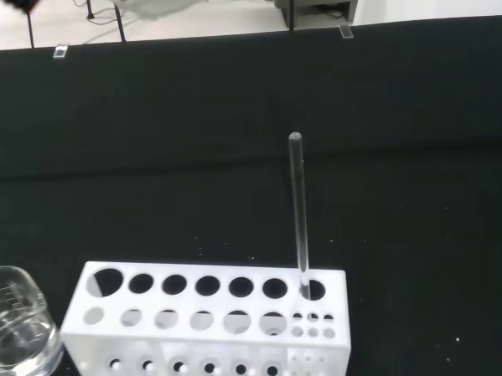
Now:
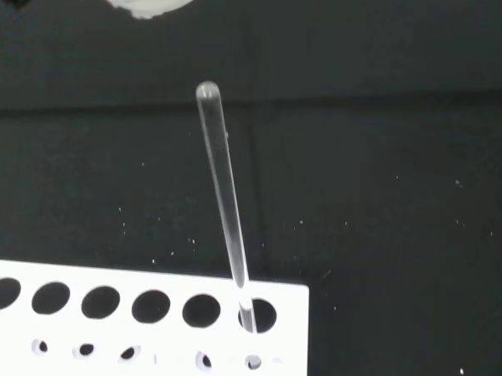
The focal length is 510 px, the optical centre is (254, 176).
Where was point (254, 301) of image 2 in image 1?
[310, 281]
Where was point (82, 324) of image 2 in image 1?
[197, 299]
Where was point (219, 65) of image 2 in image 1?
[256, 128]
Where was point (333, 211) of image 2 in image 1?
[353, 231]
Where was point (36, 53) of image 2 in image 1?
[115, 125]
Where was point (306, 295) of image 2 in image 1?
[344, 276]
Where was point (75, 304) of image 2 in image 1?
[190, 287]
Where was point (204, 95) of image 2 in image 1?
[293, 138]
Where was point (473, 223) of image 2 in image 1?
[459, 235]
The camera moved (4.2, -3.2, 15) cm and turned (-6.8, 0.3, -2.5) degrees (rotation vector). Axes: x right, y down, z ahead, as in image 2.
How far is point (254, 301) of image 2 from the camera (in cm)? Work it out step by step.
In image 1: (310, 281)
Lens distortion: small
Without the rotation = (310, 281) rotated by (6.8, -0.3, 2.5) degrees = (303, 221)
Parallax in y = 221 − 301 = -80 px
Pixels from centre = 221 − 176 = 45 px
Depth = (focal length × move down − pixels from centre × move ahead) ÷ parallax = (510 × (-3.2) − 45 × 15) ÷ (-80) = (-1632 − 675) ÷ (-80) = -2307 ÷ (-80) = 28.8 cm
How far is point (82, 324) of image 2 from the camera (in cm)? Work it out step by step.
In image 1: (197, 299)
Lens distortion: small
Without the rotation = (197, 299) rotated by (6.8, -0.3, 2.5) degrees = (192, 234)
Parallax in x = 192 − 82 = 110 px
Pixels from centre = 192 − 254 = -62 px
Depth = (focal length × move right − pixels from centre × move ahead) ÷ parallax = (510 × 4.2 − (-62) × 15) ÷ 110 = (2142 − (-930)) ÷ 110 = 3072 ÷ 110 = 27.9 cm
